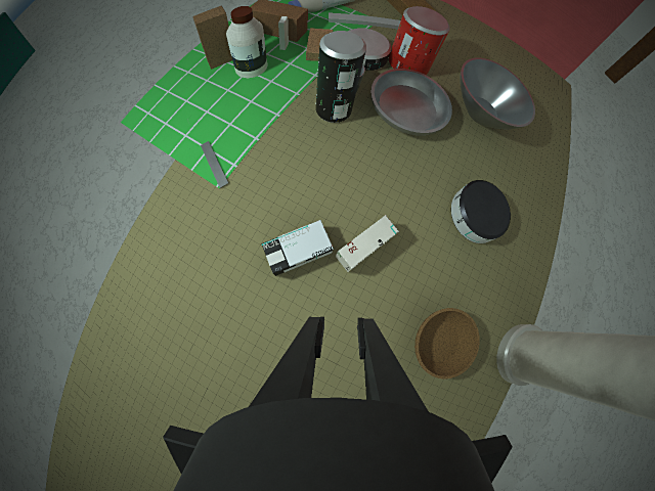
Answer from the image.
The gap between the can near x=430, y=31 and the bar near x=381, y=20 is 0.07 metres.
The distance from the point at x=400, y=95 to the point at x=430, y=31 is 0.12 metres.
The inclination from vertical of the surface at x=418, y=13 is 90 degrees.
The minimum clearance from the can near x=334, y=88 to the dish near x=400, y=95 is 0.03 metres.
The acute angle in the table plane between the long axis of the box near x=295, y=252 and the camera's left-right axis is 23 degrees.
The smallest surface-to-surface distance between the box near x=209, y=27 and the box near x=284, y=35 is 0.08 metres.
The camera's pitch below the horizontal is 78 degrees.
